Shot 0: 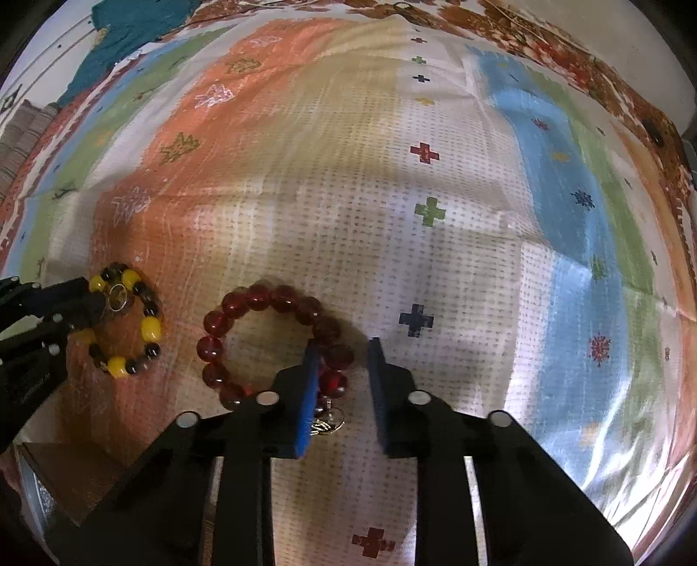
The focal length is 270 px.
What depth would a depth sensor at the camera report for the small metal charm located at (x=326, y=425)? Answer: 108 millimeters.
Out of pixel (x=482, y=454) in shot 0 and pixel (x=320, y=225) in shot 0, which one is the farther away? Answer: Pixel (x=320, y=225) in shot 0.
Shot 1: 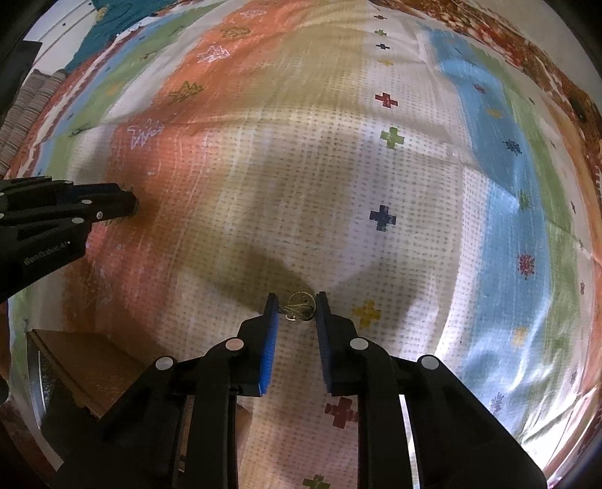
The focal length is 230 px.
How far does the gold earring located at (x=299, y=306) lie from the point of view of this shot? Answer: 121 millimeters.
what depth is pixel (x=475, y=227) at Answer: 124 millimeters.
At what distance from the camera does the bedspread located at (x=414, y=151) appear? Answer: 133 millimeters.
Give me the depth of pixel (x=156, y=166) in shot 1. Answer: 145 millimeters.
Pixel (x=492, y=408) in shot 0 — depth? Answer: 108 millimeters.
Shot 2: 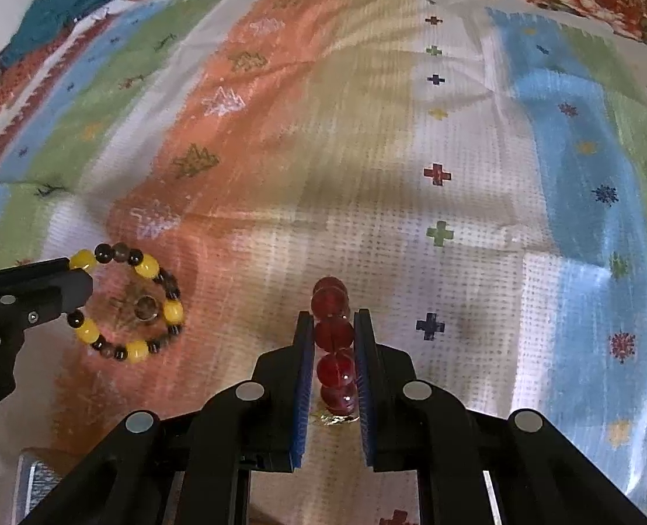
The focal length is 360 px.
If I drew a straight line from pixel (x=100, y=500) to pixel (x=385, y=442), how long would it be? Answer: 61 millimeters.
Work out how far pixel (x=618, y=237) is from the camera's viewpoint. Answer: 199 millimeters.
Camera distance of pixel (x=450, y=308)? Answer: 197 millimeters.
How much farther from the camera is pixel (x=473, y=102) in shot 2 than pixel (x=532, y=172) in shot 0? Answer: 110 millimeters.
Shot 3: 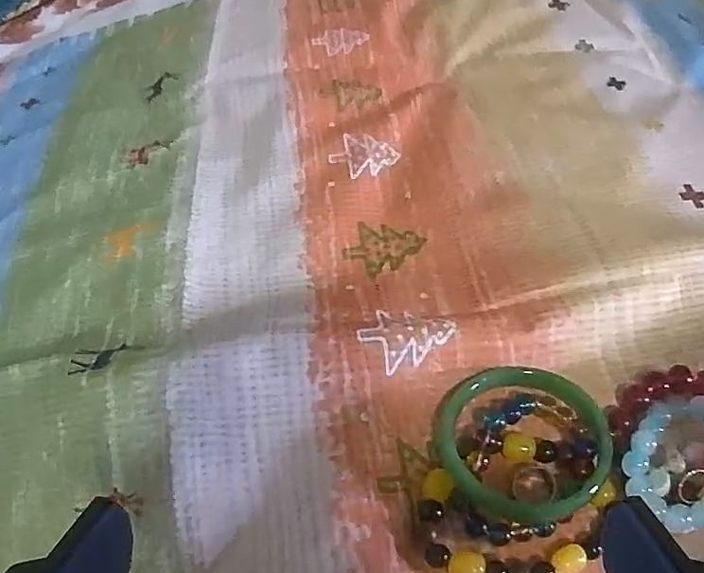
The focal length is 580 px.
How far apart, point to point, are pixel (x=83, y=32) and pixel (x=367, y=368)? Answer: 482 millimeters.
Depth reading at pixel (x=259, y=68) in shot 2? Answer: 312 millimeters.
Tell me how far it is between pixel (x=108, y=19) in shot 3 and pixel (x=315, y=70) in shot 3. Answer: 273 millimeters.
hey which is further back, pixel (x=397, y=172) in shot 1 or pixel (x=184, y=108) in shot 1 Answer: Pixel (x=184, y=108) in shot 1.
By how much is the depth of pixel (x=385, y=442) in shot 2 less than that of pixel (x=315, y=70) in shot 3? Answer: 328 millimeters.
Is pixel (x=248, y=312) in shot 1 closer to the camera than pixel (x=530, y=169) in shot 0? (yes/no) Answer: Yes.
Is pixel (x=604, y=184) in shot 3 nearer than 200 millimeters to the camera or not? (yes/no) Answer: No.
